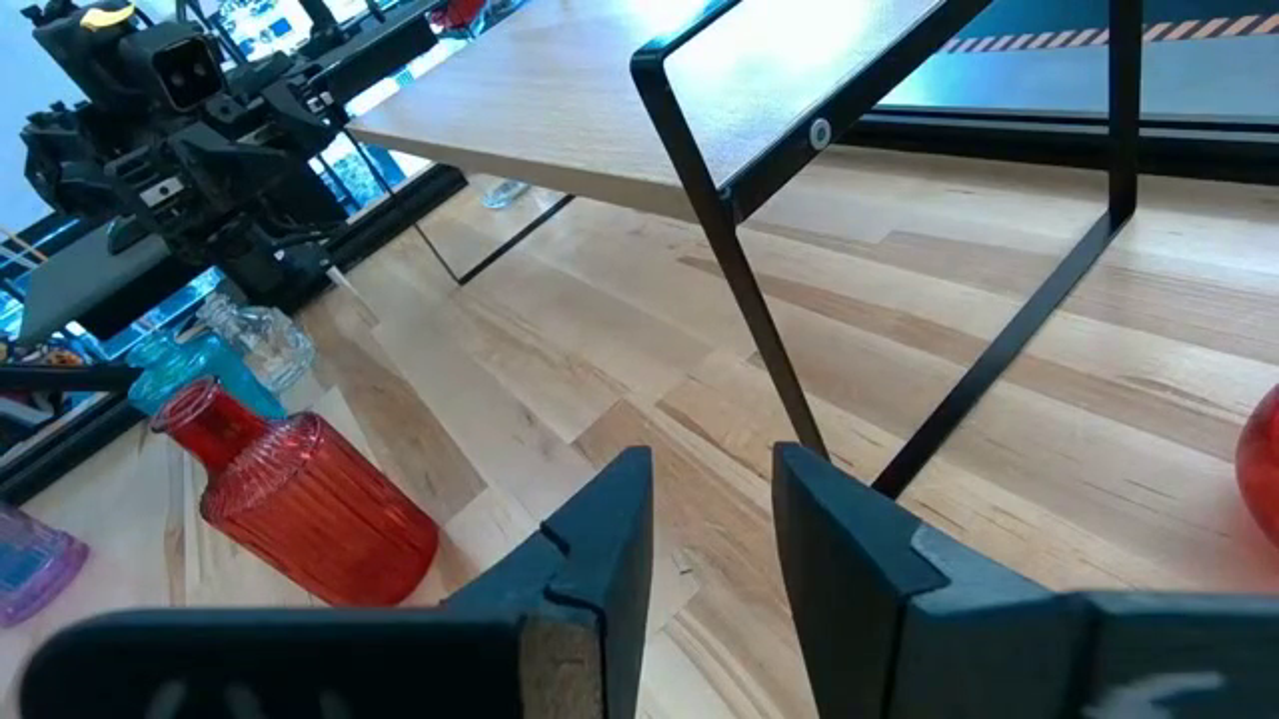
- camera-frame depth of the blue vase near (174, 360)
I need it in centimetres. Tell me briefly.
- The blue vase near (174, 360) sits 44.5cm from the camera.
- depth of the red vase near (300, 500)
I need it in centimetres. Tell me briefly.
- The red vase near (300, 500) sits 26.9cm from the camera.
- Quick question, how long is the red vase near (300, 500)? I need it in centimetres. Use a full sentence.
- The maximum extent of the red vase near (300, 500) is roughly 13.1cm.
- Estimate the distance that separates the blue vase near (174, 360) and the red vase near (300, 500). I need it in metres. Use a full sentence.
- distance from the blue vase near (174, 360) to the red vase near (300, 500) is roughly 0.261m
